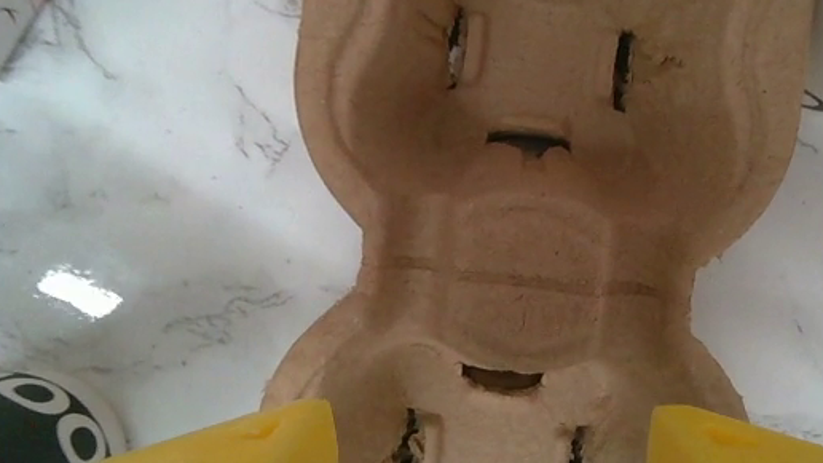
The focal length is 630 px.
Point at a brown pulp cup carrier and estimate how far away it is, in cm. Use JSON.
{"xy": [559, 13], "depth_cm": 16.8}
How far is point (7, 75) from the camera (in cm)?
20.7
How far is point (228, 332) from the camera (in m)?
0.210
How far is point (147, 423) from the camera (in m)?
0.210
